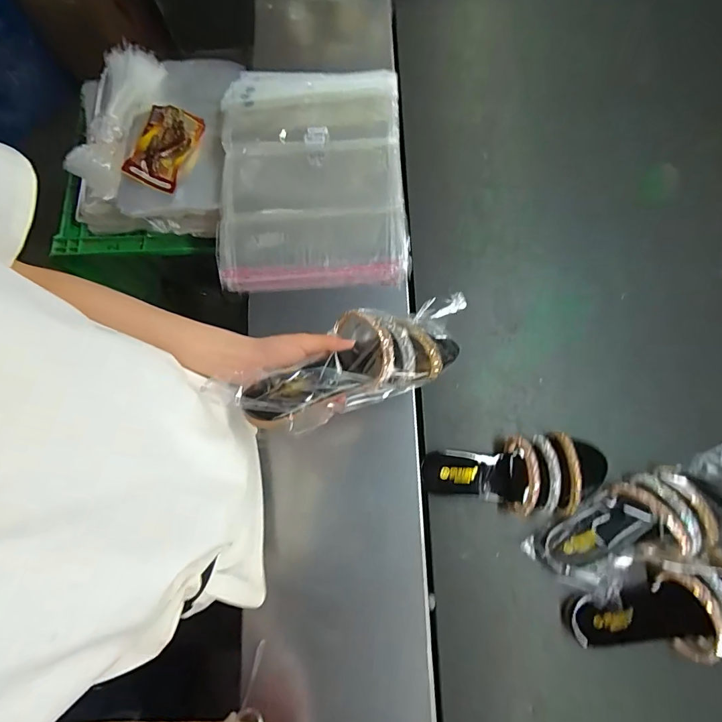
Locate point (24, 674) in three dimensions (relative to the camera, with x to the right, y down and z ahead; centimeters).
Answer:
(-15.0, 14.0, 18.2)

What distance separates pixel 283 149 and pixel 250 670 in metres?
0.730

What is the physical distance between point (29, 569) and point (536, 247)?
2.200 feet

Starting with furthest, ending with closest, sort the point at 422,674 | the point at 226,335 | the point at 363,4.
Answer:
the point at 363,4, the point at 422,674, the point at 226,335

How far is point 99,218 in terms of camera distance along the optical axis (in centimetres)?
73.6

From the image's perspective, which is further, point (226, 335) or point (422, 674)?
point (422, 674)

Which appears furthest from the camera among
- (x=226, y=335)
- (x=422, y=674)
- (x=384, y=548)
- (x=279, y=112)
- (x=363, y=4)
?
(x=363, y=4)

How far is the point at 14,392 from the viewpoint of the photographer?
21.5 centimetres

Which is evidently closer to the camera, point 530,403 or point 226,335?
point 226,335

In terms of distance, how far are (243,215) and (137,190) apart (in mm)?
213

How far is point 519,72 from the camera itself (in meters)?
0.858

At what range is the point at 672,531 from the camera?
50.2 cm

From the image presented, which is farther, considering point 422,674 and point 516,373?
point 516,373

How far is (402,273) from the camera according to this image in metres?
0.608

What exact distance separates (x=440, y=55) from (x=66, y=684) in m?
1.060

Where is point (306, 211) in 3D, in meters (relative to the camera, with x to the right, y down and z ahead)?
(-0.086, -0.233, 0.655)

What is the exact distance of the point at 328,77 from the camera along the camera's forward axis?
0.684 m

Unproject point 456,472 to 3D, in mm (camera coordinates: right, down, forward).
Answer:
(129, 153, 573)

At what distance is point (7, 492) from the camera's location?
7.78 inches

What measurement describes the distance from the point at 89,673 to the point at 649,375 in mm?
786

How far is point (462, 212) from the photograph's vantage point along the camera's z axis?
2.176ft

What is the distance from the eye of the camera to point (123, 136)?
0.712m

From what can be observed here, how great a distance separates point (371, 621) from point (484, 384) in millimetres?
354
